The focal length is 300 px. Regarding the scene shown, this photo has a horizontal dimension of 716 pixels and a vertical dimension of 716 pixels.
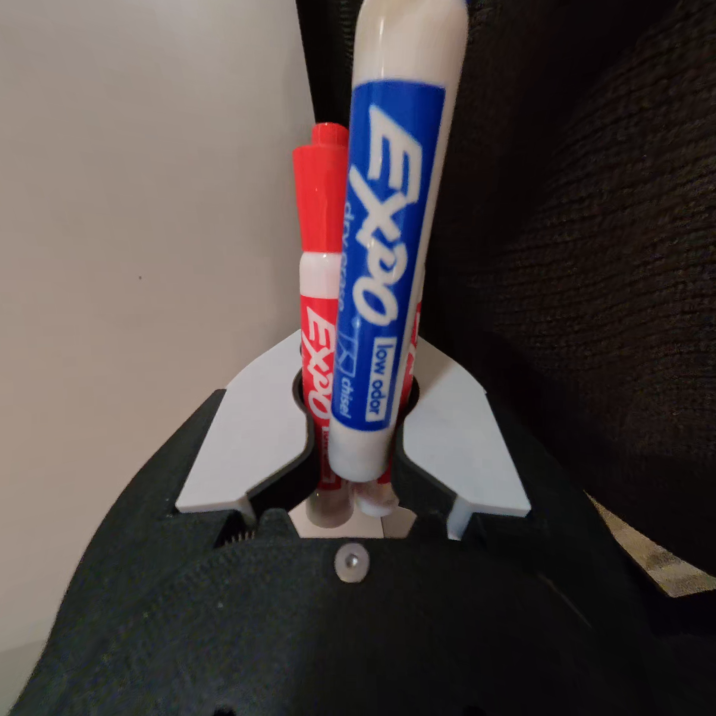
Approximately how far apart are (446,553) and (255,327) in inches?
4.80

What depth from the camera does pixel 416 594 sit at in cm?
4.6

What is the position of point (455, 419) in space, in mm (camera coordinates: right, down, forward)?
(27, 17, 84)

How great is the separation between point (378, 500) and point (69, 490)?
6.37 inches

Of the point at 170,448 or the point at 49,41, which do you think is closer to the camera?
the point at 170,448

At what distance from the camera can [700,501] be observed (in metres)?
0.134

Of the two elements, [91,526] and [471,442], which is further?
[91,526]

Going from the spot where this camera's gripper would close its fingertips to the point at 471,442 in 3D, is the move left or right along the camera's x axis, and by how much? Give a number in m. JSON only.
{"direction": "right", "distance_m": 0.030}

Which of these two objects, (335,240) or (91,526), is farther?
(91,526)

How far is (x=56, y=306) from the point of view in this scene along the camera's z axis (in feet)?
0.428

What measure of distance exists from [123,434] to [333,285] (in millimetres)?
143

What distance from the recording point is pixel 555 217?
112 mm

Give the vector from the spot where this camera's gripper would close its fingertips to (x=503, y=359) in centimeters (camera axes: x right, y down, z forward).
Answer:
(7.5, 1.0, 0.7)

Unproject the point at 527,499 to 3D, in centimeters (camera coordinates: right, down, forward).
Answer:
(3.6, 3.0, 6.4)

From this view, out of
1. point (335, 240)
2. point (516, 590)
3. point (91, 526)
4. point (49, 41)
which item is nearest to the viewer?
point (516, 590)

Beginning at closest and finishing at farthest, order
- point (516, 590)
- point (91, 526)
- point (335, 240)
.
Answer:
point (516, 590), point (335, 240), point (91, 526)

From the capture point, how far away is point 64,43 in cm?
10.8

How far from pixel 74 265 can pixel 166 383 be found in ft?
0.200

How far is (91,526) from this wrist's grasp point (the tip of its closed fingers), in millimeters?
172

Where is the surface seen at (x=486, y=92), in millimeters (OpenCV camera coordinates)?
(49, -102, 116)

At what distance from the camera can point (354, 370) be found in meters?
0.071

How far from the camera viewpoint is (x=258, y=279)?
0.138 metres

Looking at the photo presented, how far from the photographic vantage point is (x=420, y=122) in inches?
1.93

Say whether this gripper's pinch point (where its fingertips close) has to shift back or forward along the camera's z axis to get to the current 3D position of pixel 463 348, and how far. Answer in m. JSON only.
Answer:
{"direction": "forward", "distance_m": 0.021}

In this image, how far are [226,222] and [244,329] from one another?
47 mm

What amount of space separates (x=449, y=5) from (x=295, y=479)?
8.8 cm

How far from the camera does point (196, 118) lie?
0.391 feet
